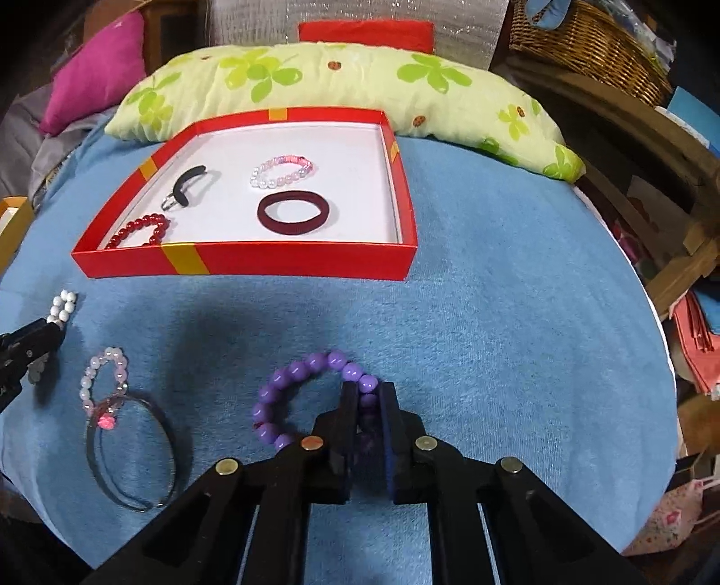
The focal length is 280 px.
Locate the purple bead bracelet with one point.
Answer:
[293,390]

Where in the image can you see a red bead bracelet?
(137, 225)

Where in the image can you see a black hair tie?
[181, 183]

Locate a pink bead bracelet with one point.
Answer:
[106,382]

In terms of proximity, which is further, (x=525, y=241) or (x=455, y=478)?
(x=525, y=241)

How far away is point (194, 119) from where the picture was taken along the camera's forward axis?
26.5 centimetres

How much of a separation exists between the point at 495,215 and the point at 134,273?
312 mm

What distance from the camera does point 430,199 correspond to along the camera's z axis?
229 millimetres

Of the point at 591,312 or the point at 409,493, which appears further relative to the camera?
the point at 591,312

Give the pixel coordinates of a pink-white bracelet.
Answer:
(281, 173)

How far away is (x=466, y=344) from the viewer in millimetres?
150

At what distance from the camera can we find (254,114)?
270 millimetres

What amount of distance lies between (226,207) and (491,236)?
8.69 inches

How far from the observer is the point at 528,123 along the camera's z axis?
0.289 meters

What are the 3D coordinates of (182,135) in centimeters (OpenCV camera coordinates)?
(-23.8, -23.7, 24.2)

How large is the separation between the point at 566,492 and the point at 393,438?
0.129 metres

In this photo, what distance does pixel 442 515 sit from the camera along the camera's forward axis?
5.0 centimetres

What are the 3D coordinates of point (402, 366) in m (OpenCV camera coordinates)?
(0.019, 0.025, 0.139)

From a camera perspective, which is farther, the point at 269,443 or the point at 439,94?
the point at 439,94

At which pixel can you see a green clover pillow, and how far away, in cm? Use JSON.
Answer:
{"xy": [314, 85], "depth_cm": 26.6}

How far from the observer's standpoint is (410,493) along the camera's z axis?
0.066 meters

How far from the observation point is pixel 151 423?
10.4 cm

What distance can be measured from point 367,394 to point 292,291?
74mm
